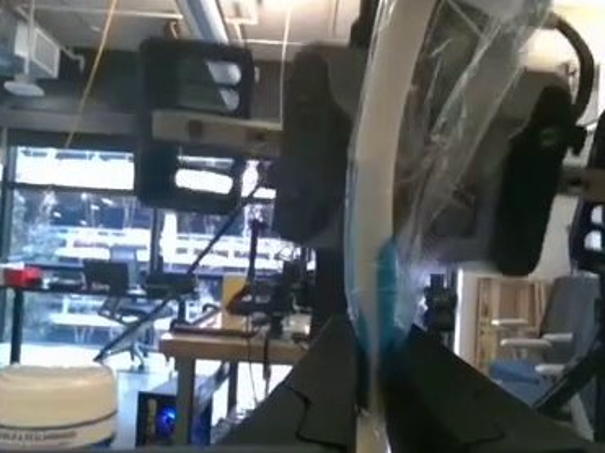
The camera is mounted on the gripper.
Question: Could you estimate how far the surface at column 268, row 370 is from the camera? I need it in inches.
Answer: Approx. 72.1in

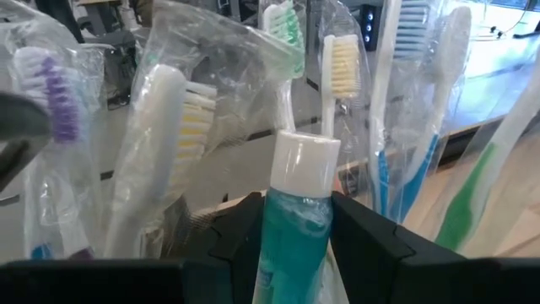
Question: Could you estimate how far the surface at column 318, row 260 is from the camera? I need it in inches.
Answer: Approx. 3.7in

